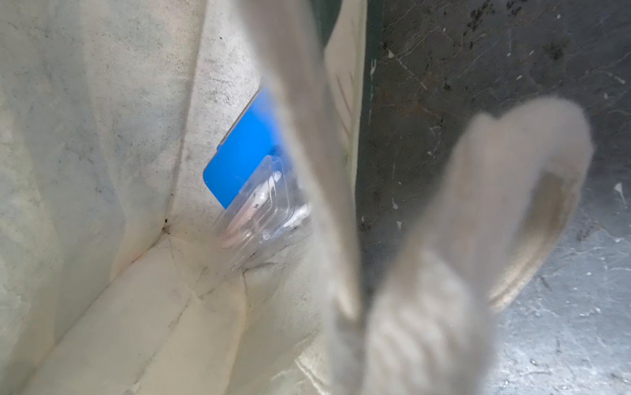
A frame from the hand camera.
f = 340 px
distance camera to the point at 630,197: 15 cm
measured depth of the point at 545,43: 17 cm
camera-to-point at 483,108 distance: 19 cm
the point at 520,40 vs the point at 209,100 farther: the point at 209,100
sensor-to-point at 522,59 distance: 18 cm
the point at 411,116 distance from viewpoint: 22 cm
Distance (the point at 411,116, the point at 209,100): 16 cm
